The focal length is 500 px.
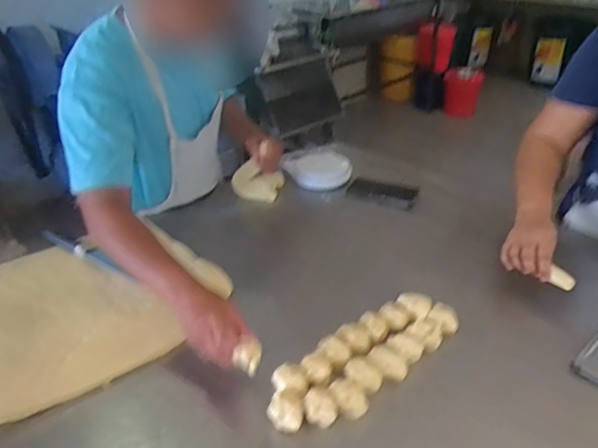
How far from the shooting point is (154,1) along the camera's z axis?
82.4 centimetres

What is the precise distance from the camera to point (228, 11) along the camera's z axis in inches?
39.67

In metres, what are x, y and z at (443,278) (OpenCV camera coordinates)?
(0.281, 0.106, 0.964)

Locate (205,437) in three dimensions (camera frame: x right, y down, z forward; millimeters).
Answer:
(-128, 293, 679)

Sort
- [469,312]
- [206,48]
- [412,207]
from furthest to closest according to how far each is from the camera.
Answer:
1. [412,207]
2. [206,48]
3. [469,312]

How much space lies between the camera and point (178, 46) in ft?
3.06

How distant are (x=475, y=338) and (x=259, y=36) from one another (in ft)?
2.63

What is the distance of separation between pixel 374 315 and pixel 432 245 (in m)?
0.29

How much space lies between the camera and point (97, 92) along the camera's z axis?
838mm

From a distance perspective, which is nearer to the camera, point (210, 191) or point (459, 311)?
point (459, 311)

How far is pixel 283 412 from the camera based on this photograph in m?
0.67

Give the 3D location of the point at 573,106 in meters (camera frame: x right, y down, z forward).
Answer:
(0.535, -0.230, 0.966)

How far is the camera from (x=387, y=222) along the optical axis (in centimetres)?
106.8

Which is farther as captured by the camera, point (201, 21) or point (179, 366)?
point (201, 21)

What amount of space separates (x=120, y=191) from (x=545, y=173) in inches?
31.33

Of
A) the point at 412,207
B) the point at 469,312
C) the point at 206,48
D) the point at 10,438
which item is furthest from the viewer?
the point at 412,207

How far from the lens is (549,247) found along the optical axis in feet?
2.82

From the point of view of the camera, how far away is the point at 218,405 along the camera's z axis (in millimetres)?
723

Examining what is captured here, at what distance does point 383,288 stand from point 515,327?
0.765ft

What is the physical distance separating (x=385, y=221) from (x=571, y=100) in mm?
438

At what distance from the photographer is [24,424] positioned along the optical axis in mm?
707

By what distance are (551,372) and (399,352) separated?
0.23 m
